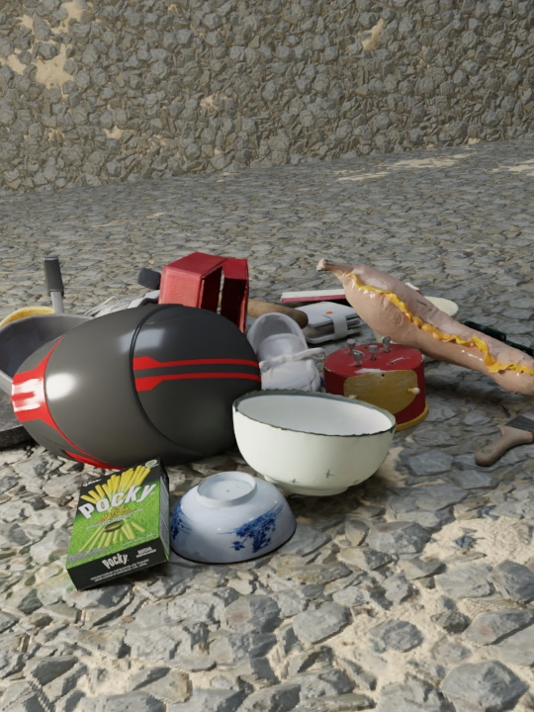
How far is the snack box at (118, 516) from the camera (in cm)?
80.3
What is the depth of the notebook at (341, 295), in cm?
141.0
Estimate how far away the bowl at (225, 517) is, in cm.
80.2
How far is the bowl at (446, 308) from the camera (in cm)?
117.9
